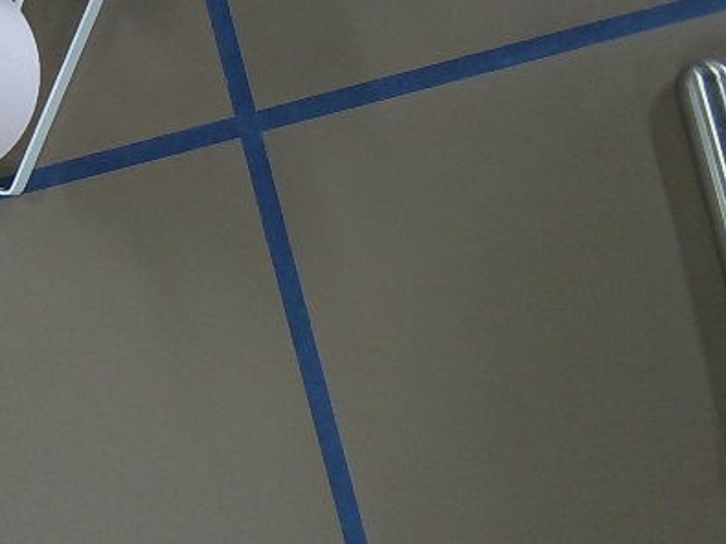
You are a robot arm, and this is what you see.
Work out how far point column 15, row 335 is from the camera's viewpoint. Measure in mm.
approximately 382 millimeters
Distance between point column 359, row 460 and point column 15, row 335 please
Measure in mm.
approximately 167 millimeters
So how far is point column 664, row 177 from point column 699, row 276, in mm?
approximately 47 millimeters
